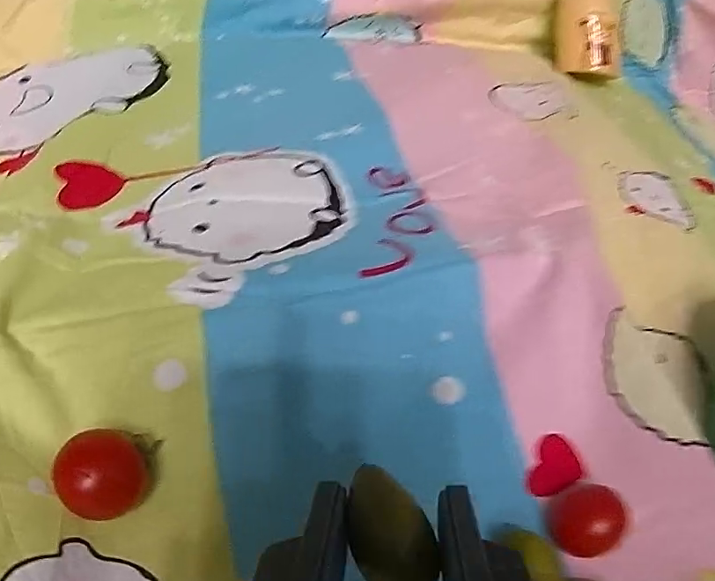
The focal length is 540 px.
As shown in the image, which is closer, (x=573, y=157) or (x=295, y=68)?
(x=573, y=157)

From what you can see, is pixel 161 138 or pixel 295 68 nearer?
pixel 161 138

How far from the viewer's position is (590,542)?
0.167 metres

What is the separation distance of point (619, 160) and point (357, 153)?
22.4 centimetres

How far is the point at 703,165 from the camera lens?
1.510 feet

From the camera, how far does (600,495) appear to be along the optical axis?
173mm

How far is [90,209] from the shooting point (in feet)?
0.829

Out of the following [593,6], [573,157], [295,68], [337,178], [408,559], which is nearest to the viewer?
[408,559]

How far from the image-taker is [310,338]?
20.9cm

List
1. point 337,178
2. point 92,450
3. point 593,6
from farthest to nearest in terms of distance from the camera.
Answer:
point 593,6, point 337,178, point 92,450

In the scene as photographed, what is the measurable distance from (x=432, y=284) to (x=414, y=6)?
1.256ft

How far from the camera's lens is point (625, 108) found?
48.7 cm

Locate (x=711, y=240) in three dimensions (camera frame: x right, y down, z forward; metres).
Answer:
(0.266, -0.047, 0.348)

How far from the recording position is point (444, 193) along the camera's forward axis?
0.297 metres

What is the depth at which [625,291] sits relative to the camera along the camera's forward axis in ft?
0.926

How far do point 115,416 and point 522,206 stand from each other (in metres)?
0.237

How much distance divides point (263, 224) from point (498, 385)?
128 millimetres

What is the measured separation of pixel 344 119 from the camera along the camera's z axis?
34.1 centimetres

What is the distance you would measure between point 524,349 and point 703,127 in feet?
1.793

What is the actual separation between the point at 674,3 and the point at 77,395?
30.12 inches

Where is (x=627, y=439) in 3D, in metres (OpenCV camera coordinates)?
(0.112, 0.060, 0.199)

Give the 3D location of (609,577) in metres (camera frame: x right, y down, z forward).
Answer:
(0.095, 0.106, 0.167)
